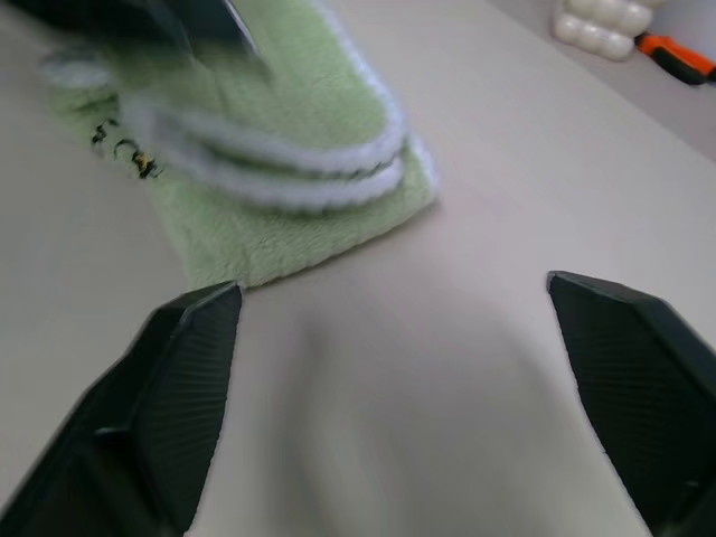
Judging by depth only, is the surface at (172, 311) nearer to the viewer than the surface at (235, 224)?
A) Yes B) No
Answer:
A
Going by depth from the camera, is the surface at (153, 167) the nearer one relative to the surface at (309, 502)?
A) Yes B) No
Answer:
B
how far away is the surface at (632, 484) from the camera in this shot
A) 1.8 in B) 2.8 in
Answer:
B
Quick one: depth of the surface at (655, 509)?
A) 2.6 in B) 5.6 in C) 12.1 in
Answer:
A
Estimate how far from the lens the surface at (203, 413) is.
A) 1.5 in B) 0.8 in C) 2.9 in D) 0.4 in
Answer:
C
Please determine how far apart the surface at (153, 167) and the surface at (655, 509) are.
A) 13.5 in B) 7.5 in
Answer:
B
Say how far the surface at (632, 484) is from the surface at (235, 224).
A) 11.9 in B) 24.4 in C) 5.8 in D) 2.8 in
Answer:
C
